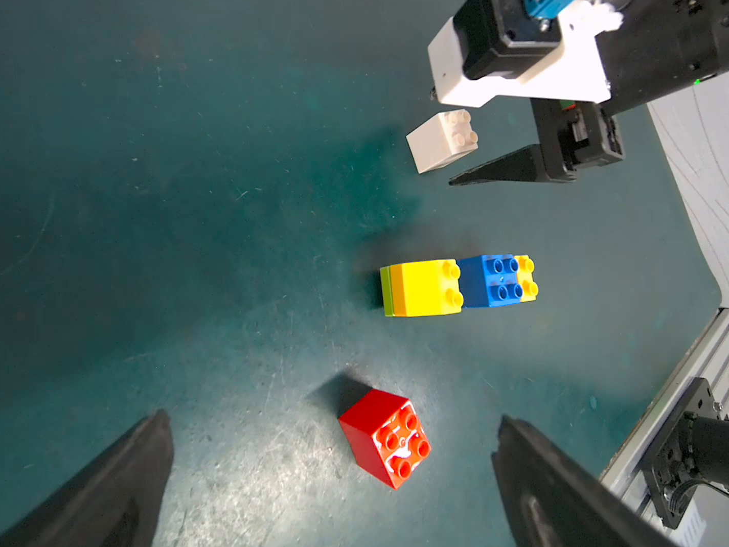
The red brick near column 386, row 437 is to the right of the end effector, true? Yes
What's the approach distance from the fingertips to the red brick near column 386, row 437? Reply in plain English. Something like 2.3 in.
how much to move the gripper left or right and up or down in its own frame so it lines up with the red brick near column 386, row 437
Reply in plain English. It's 1.1 in to the right and 3.2 in down.
